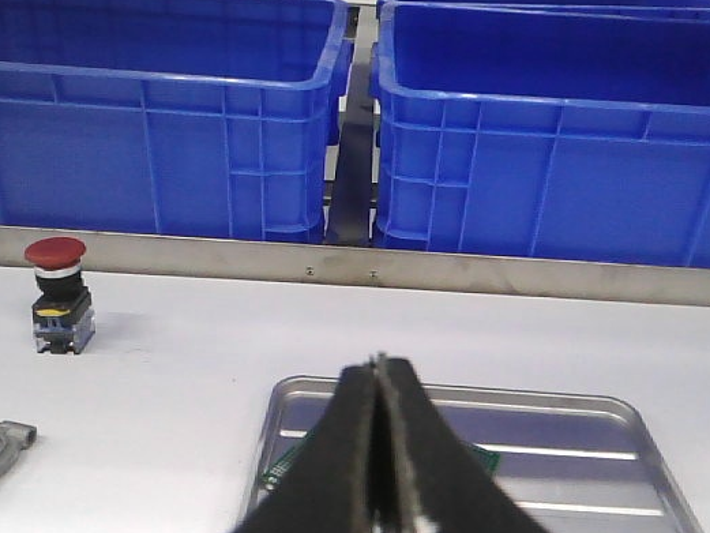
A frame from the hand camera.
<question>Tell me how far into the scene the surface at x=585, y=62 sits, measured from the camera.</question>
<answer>0.788 metres.</answer>
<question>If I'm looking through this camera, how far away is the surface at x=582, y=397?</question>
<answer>0.448 metres.</answer>
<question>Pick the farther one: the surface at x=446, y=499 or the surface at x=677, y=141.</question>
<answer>The surface at x=677, y=141.</answer>
